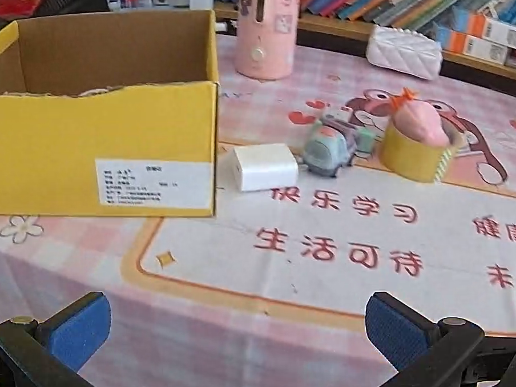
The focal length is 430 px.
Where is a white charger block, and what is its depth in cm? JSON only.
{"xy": [263, 168], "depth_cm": 36.4}
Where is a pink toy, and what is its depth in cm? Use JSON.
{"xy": [422, 119], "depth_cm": 39.2}
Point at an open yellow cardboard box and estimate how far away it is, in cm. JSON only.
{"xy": [73, 152], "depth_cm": 30.0}
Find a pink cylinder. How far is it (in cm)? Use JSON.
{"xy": [267, 19], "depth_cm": 52.3}
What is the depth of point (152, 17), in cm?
44.1
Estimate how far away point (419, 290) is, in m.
0.29
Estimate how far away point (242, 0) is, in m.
0.53
